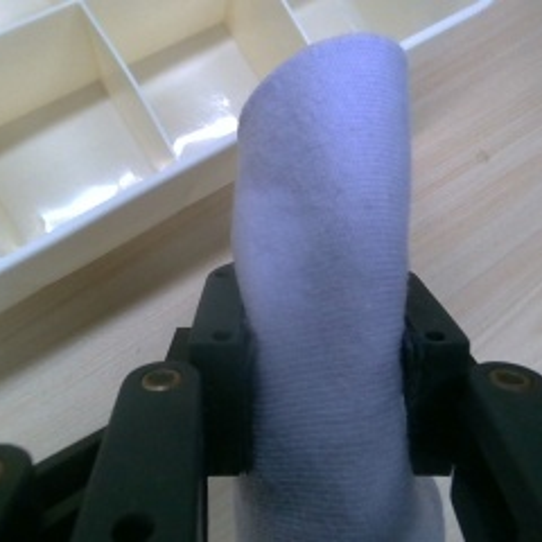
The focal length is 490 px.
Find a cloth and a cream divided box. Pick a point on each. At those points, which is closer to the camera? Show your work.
Cloth: at (330, 488), depth ≈ 7.9 cm
Cream divided box: at (10, 127), depth ≈ 18.2 cm
Comparison: 7.9 < 18.2
Closer: cloth
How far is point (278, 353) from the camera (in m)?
0.082
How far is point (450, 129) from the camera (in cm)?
22.2
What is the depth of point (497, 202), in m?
0.224
